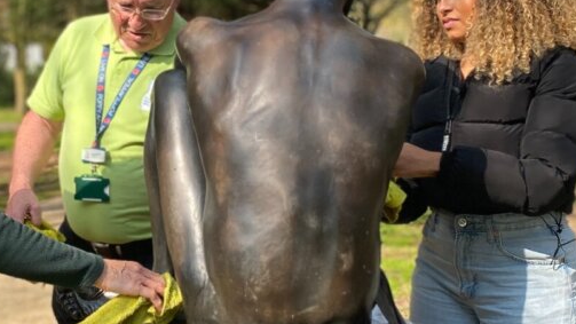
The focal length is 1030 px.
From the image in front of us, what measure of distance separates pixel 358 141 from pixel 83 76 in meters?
1.30

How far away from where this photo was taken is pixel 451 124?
293 cm

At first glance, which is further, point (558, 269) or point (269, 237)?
point (558, 269)

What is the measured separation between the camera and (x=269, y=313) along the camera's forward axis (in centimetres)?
236

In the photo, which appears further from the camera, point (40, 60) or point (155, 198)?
point (40, 60)

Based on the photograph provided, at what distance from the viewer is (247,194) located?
2.34 metres

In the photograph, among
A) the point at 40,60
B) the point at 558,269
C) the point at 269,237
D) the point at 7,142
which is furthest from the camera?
the point at 40,60

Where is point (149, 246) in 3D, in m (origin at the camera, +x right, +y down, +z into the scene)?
(-0.44, 0.27, 3.28)

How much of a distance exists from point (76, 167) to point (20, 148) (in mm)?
277

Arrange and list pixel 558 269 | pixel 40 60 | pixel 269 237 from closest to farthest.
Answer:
pixel 269 237 → pixel 558 269 → pixel 40 60

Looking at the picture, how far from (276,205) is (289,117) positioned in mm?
201

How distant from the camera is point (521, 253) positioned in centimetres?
285

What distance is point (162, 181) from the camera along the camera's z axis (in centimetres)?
249

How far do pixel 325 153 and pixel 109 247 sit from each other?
47.2 inches

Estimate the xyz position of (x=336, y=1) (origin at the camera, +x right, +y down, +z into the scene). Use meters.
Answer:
(0.11, -0.38, 2.48)

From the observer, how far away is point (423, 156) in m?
2.71

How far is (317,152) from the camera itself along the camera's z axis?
234cm

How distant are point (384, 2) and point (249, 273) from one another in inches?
586

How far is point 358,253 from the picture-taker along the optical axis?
2.40 metres

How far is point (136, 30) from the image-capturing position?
313cm

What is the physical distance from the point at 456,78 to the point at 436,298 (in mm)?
639

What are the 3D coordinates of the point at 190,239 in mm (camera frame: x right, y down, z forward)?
(-231, 185, 2446)

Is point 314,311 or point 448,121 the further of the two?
point 448,121
